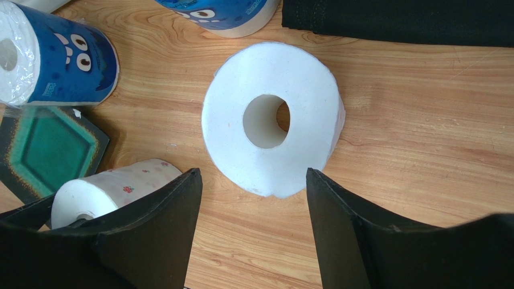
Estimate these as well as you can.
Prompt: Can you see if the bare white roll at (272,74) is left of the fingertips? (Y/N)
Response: N

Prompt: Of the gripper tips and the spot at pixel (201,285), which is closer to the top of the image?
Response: the gripper tips

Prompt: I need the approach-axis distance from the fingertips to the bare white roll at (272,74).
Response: roughly 7.3 cm

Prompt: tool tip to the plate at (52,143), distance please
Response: roughly 42.2 cm

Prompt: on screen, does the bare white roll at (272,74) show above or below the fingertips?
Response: above

